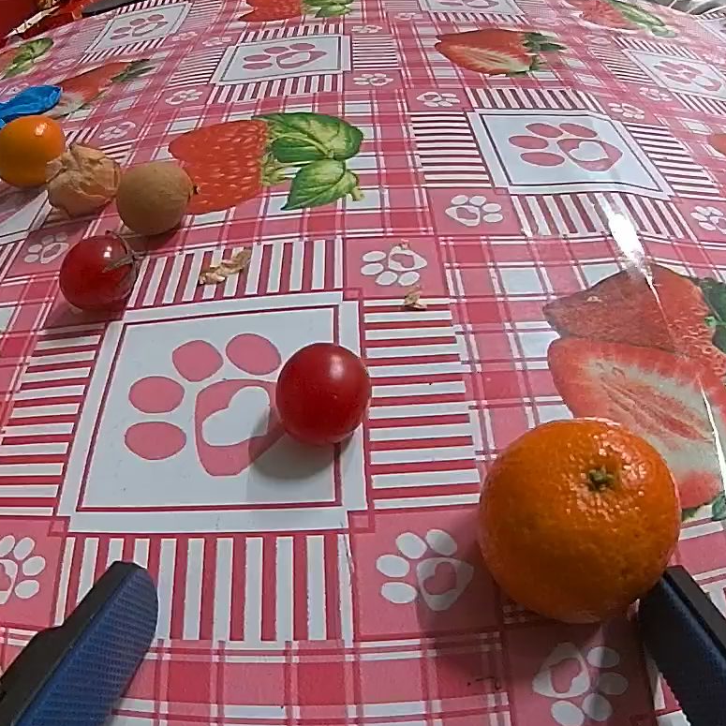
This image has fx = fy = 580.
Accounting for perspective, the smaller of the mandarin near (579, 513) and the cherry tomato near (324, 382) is the cherry tomato.
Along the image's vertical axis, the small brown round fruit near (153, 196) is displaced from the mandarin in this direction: up.
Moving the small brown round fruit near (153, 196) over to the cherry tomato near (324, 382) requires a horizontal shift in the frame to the right.
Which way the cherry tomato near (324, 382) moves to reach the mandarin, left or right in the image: right.
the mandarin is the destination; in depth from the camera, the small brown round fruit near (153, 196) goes closer
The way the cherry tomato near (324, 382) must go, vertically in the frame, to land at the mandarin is down.
